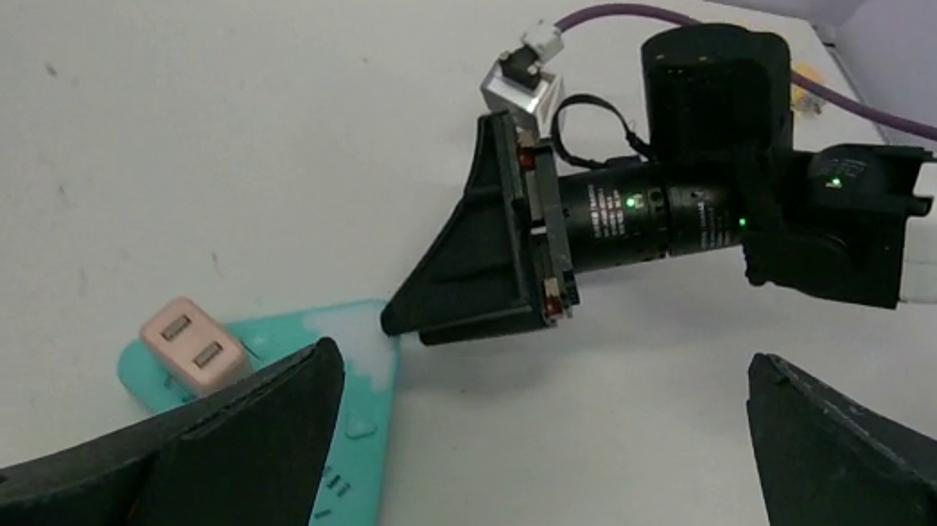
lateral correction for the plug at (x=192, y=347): 15.7 cm to the left
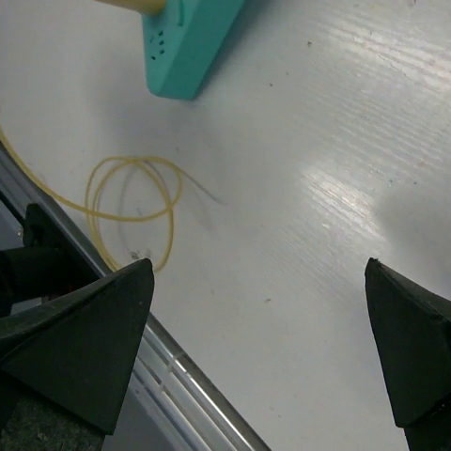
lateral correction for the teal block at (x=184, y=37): 5.2 cm to the left
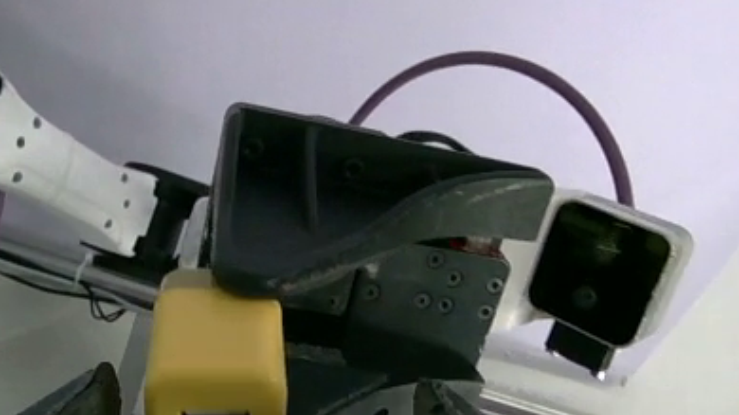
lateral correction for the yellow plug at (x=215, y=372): 0.8 cm to the left
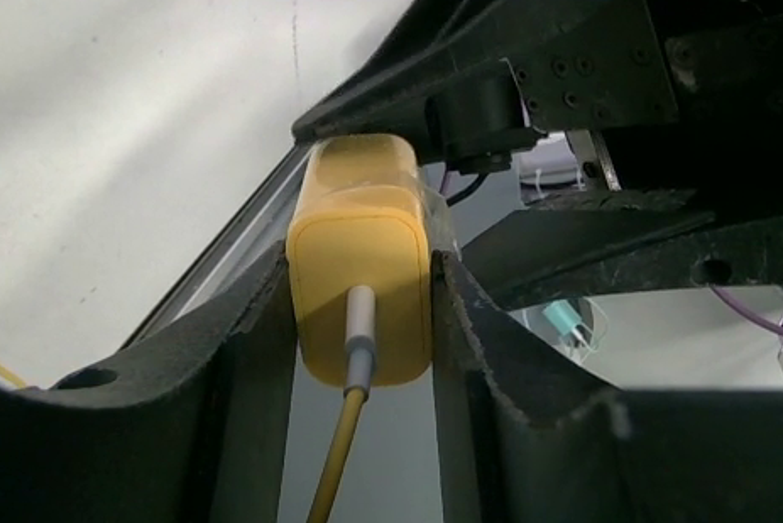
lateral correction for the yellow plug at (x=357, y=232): 0.1 cm to the left
